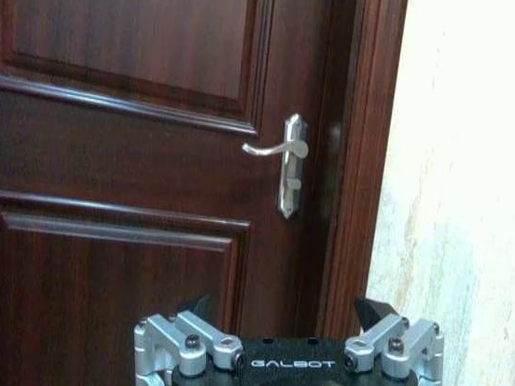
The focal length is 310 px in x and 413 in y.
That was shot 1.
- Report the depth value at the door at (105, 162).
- 52.1 cm
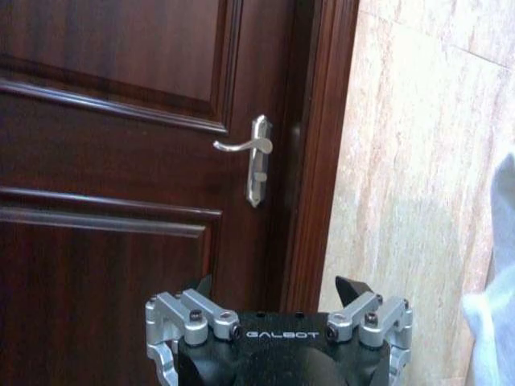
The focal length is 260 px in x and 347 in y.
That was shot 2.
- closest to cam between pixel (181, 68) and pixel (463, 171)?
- pixel (181, 68)
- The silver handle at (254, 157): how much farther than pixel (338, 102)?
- 7.7 cm
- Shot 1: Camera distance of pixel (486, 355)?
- 57.8 cm
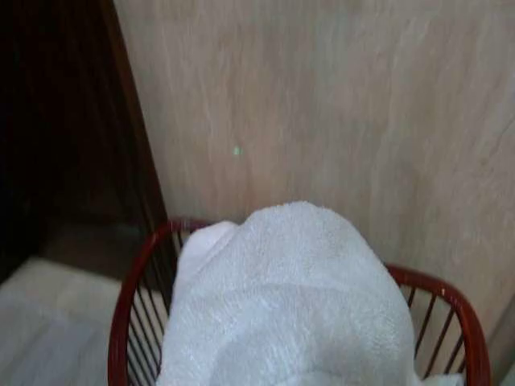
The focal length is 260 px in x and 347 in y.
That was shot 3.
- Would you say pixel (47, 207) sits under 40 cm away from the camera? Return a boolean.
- false
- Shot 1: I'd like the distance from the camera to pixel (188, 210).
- 55.2 cm
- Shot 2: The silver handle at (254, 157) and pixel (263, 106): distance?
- 8.3 cm
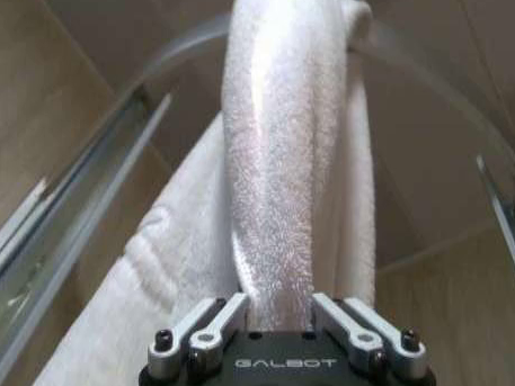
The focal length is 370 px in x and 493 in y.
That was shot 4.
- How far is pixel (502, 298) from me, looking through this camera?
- 89.3 cm
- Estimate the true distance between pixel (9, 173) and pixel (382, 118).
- 88.8 cm
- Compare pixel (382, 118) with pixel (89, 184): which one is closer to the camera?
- pixel (89, 184)
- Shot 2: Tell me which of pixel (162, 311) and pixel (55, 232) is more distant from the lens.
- pixel (55, 232)
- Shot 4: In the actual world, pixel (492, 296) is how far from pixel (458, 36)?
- 48.1 cm
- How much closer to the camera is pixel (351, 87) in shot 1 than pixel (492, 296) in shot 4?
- 43.2 cm
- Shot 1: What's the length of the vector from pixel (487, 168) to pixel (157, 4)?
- 61.0 cm
